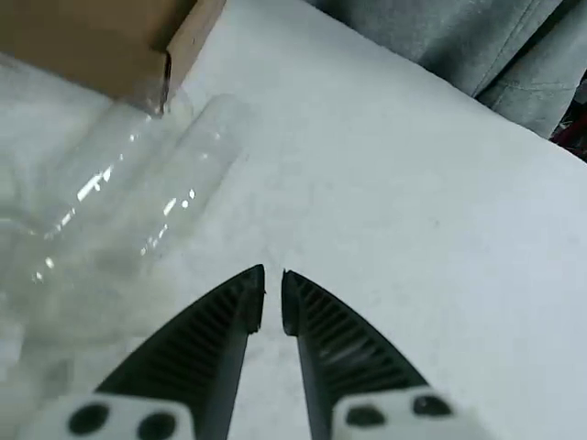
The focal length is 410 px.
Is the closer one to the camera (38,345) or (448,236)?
(38,345)

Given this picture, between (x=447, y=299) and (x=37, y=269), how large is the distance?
10.37 inches

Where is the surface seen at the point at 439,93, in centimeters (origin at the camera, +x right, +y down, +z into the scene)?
(14.6, -13.5, 44.1)

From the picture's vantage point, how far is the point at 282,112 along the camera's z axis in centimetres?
34.3

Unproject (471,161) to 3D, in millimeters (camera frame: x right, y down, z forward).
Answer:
(166, -57, 405)

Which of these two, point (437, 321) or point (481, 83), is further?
point (481, 83)

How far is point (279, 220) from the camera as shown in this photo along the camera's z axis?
0.934ft

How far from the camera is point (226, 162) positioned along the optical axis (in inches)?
11.64

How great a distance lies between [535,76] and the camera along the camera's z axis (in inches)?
16.76

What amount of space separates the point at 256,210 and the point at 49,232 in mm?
121

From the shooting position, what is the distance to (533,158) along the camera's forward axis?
0.445 meters

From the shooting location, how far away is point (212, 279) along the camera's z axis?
9.79 inches

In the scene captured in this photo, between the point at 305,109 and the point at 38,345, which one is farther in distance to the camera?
the point at 305,109

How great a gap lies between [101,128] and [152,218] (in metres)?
0.077

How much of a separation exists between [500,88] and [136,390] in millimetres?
474

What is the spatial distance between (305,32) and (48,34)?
24.0 centimetres

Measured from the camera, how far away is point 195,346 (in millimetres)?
96

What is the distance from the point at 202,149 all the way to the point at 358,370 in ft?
0.781

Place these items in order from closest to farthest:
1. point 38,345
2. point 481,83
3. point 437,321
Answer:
point 38,345, point 437,321, point 481,83

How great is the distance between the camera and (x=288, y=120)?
34.1 centimetres

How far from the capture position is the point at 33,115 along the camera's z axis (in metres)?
0.266

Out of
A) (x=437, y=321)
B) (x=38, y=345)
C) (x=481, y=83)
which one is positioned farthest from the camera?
(x=481, y=83)

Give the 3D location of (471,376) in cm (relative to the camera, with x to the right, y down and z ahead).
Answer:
(11.3, 10.4, 27.6)
